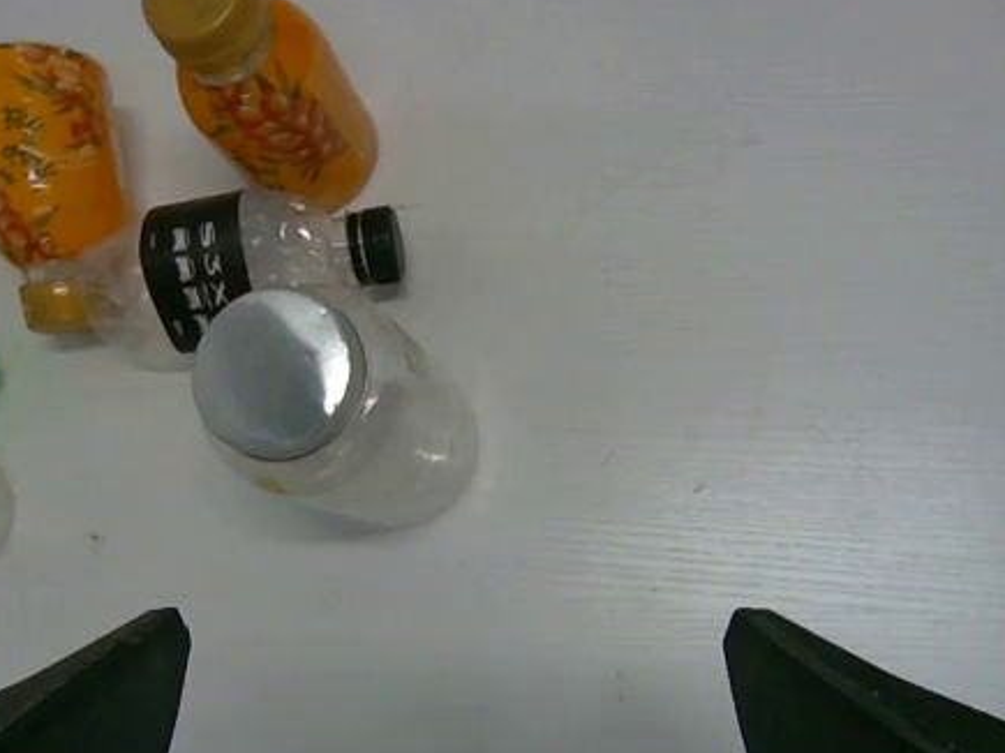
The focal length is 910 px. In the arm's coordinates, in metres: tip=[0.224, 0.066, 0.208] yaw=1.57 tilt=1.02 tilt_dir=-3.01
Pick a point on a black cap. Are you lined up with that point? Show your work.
Black cap: at (377, 248)
Spot straight below the gripper: (582, 635)
Gap right in the image: about -0.072 m
Gap up in the image: about 0.155 m
Image right, in the arm's axes = (cos(yaw), sin(yaw)) = (cos(1.57), sin(1.57)) = (0.001, 1.000)
Image up, in the arm's axes = (-sin(yaw), cos(yaw)) = (-1.000, 0.001)
Move = gap right * image right + gap up * image up = -0.072 * (0.001, 1.000) + 0.155 * (-1.000, 0.001) = (-0.155, -0.072) m
Target = tip + move = (0.224, 0.066) + (-0.155, -0.072) = (0.069, -0.006) m
Distance to move = sqrt((-0.155)^2 + (-0.072)^2) = 0.171 m
Lined up (within 0.02 m)? 0.171 >= 0.02, so no
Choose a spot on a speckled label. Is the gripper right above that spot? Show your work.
Speckled label: at (38, 158)
Spot straight below the gripper: (582, 635)
Gap right in the image: about -0.211 m
Gap up in the image: about 0.198 m
Image right, in the arm's axes = (cos(yaw), sin(yaw)) = (cos(1.57), sin(1.57)) = (0.001, 1.000)
Image up, in the arm's axes = (-sin(yaw), cos(yaw)) = (-1.000, 0.001)
Move = gap right * image right + gap up * image up = -0.211 * (0.001, 1.000) + 0.198 * (-1.000, 0.001) = (-0.198, -0.211) m
Target = tip + move = (0.224, 0.066) + (-0.198, -0.211) = (0.026, -0.145) m
Distance to move = sqrt((-0.198)^2 + (-0.211)^2) = 0.289 m
Lined up (within 0.02 m)? 0.289 >= 0.02, so no
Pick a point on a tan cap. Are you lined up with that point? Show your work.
Tan cap: at (202, 3)
Spot straight below the gripper: (582, 635)
Gap right in the image: about -0.107 m
Gap up in the image: about 0.210 m
Image right, in the arm's axes = (cos(yaw), sin(yaw)) = (cos(1.57), sin(1.57)) = (0.001, 1.000)
Image up, in the arm's axes = (-sin(yaw), cos(yaw)) = (-1.000, 0.001)
Move = gap right * image right + gap up * image up = -0.107 * (0.001, 1.000) + 0.210 * (-1.000, 0.001) = (-0.210, -0.107) m
Target = tip + move = (0.224, 0.066) + (-0.210, -0.107) = (0.014, -0.041) m
Distance to move = sqrt((-0.210)^2 + (-0.107)^2) = 0.236 m
Lined up (within 0.02 m)? 0.236 >= 0.02, so no
